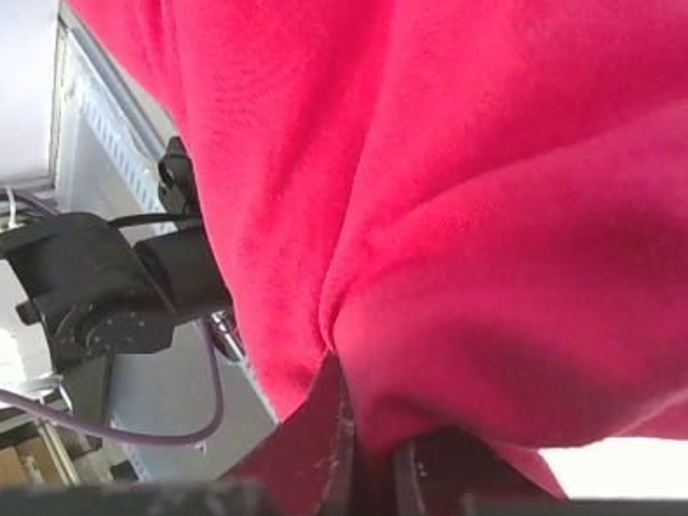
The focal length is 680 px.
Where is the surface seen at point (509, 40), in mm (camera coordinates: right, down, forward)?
(29, -38, 120)

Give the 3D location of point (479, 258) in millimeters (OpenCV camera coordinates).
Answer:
(22, 0, 107)

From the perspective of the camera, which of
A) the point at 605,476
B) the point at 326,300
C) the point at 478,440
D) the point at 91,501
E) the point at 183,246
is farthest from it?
the point at 183,246

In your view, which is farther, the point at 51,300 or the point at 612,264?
the point at 51,300

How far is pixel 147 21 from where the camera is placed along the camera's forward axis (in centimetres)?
17.2

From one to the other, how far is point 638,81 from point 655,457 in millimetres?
211

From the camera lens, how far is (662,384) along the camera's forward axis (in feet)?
0.322

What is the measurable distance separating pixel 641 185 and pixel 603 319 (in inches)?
0.88

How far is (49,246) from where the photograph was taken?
0.397 meters

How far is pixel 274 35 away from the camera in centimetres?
14.4

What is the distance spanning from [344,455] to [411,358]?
0.068 ft

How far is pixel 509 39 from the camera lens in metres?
0.120

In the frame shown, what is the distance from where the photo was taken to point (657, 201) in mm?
102

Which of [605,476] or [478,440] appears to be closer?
[478,440]

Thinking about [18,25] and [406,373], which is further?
[18,25]

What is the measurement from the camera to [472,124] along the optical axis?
0.391 feet

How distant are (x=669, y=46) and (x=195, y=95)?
9.8 centimetres

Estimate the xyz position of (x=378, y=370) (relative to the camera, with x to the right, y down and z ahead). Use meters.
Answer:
(0.005, 0.017, 0.103)

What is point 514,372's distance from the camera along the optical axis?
0.319 feet

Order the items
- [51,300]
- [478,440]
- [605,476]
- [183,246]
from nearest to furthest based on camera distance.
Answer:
[478,440] < [605,476] < [51,300] < [183,246]

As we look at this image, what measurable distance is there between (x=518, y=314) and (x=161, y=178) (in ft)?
1.519

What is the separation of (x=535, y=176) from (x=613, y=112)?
0.020 meters

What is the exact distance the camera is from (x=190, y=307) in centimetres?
45.5
